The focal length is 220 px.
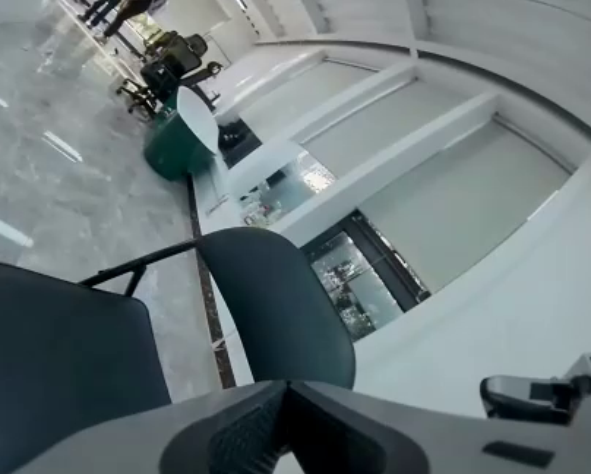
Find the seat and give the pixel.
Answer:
[49, 365]

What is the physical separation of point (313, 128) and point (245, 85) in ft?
7.452

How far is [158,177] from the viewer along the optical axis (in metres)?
1.827

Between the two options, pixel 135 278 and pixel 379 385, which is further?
pixel 379 385

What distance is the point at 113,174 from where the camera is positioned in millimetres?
1236

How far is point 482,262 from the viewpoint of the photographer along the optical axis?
2.600 feet

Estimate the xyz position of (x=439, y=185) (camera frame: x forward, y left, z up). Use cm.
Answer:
(126.4, -89.8, 34.5)

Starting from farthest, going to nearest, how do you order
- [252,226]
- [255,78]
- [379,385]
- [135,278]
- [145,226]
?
[255,78] > [252,226] > [145,226] > [379,385] > [135,278]

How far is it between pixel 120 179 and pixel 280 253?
1.519 metres

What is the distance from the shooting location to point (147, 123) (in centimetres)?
230.1

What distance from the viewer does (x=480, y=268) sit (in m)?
0.782

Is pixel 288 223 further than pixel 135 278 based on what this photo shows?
Yes

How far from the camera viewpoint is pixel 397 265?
47.35 inches

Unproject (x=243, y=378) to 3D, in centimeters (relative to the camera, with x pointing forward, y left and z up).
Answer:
(95.8, 26.1, -71.2)

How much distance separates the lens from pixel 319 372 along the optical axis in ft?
1.038

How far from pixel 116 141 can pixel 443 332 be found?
2515 mm

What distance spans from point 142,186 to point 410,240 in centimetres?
188.6

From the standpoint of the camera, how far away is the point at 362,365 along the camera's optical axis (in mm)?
794
